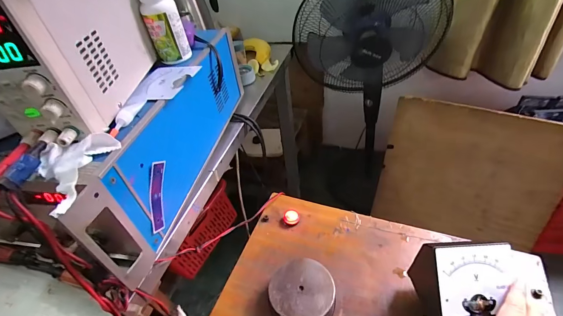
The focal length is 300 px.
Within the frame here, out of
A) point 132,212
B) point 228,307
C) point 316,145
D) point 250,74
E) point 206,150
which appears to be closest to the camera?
point 132,212

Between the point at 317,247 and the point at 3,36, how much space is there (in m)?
0.469

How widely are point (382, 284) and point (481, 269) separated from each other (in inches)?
5.69

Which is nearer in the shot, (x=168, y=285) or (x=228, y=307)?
(x=228, y=307)

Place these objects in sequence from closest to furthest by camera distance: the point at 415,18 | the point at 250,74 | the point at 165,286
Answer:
the point at 250,74, the point at 415,18, the point at 165,286

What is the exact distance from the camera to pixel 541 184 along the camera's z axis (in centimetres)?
84.9

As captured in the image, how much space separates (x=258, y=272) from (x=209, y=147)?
0.737ft

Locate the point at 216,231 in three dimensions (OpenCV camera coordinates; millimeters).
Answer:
(-228, 258, 1043)

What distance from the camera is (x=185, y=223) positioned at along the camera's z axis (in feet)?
1.450

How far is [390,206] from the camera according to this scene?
45.33 inches

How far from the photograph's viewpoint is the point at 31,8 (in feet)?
0.816

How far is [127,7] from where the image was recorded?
399mm

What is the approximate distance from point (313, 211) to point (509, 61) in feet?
2.713

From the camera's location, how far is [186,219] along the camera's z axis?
44.4 centimetres

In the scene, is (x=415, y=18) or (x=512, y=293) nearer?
(x=512, y=293)

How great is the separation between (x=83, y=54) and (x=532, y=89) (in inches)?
65.61

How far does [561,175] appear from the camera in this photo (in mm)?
813

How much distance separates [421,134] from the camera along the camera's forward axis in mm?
1004

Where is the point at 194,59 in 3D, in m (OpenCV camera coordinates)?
(-0.140, -0.158, 0.477)

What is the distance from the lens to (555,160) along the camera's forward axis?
0.804m

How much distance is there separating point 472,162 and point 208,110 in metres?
0.853

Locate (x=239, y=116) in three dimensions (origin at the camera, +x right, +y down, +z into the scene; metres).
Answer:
(-0.087, -0.086, 0.616)

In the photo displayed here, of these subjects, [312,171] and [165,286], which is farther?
[312,171]
